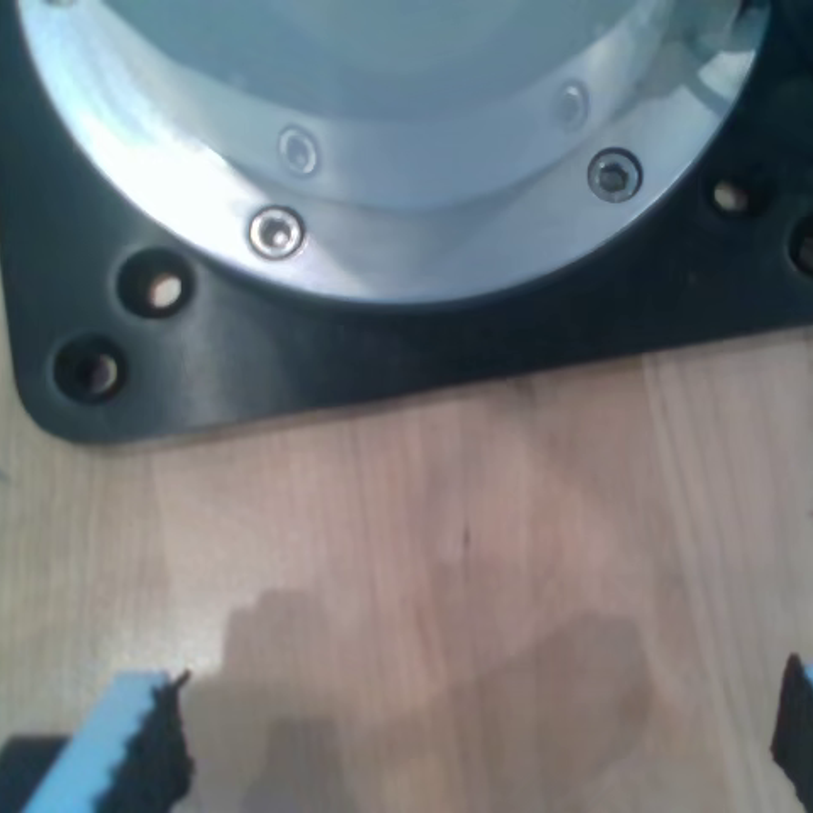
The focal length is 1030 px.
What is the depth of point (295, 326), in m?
0.166
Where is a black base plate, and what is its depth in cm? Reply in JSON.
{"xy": [475, 356], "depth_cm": 16.5}
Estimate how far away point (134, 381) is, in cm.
17.4
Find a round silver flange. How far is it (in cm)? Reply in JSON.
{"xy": [424, 188], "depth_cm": 12.3}
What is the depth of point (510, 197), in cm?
13.4
